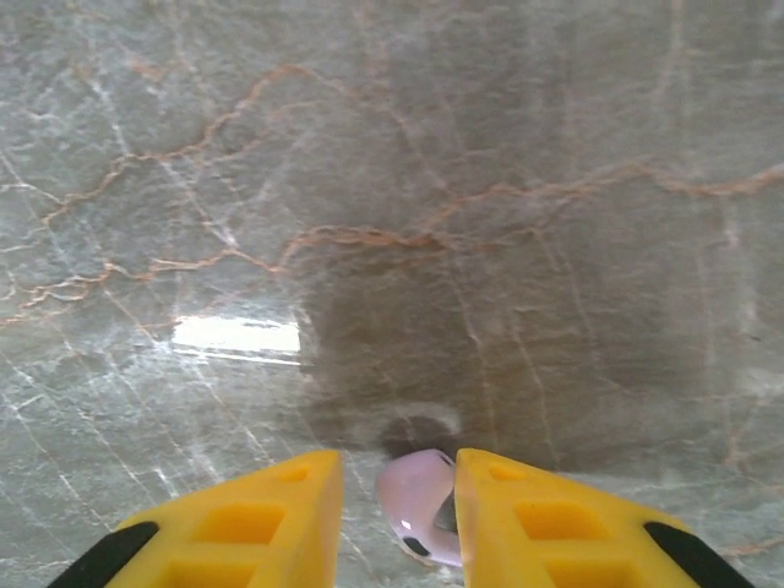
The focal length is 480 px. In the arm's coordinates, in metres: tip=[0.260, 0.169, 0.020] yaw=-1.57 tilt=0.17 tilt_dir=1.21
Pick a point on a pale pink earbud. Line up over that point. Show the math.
Pale pink earbud: at (414, 484)
Where the gripper would land: (400, 463)
Error right in the picture: about 0.003 m
Error up in the picture: about -0.003 m
Picture right, in the arm's axes = (cos(yaw), sin(yaw)) = (cos(-1.57), sin(-1.57)) = (0.001, -1.000)
Picture up, in the arm's axes = (-sin(yaw), cos(yaw)) = (1.000, 0.001)
Move = error right * picture right + error up * picture up = 0.003 * (0.001, -1.000) + (-0.003) * (1.000, 0.001) = (-0.003, -0.003) m
Target = tip + move = (0.260, 0.169) + (-0.003, -0.003) = (0.257, 0.166) m
Length of the move = sqrt((-0.003)^2 + (-0.003)^2) = 0.004 m
Lined up before the move (within 0.02 m)? 0.004 < 0.02, so yes
